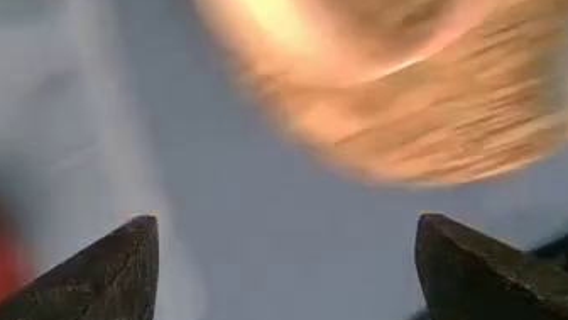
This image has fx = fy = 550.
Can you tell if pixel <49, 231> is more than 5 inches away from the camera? Yes.
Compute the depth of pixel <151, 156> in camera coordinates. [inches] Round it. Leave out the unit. 12
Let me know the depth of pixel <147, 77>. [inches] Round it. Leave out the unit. 11
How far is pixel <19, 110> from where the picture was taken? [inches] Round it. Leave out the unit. 11
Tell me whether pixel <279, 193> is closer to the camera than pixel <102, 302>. No.
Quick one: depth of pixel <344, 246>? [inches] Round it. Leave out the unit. 16
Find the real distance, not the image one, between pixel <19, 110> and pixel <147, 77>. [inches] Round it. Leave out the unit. 3
